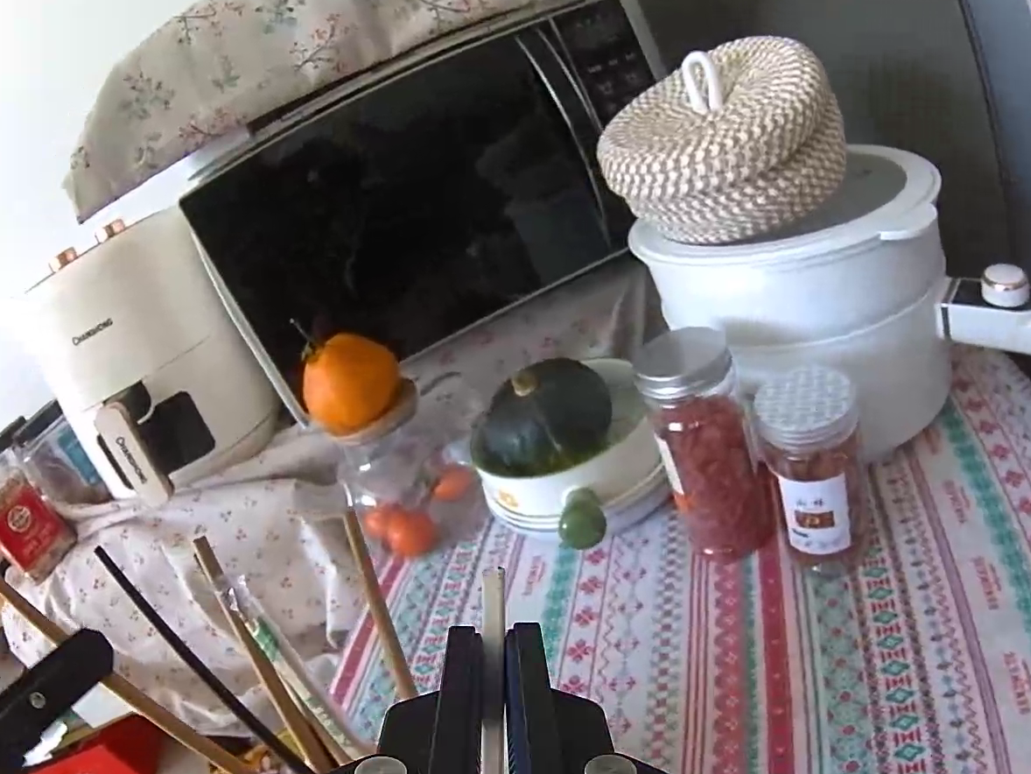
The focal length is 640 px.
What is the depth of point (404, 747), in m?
0.086
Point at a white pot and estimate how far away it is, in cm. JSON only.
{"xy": [852, 291], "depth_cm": 33.3}
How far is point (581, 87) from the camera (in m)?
0.520
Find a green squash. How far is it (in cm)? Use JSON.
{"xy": [545, 421], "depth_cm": 46.7}
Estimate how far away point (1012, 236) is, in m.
0.403
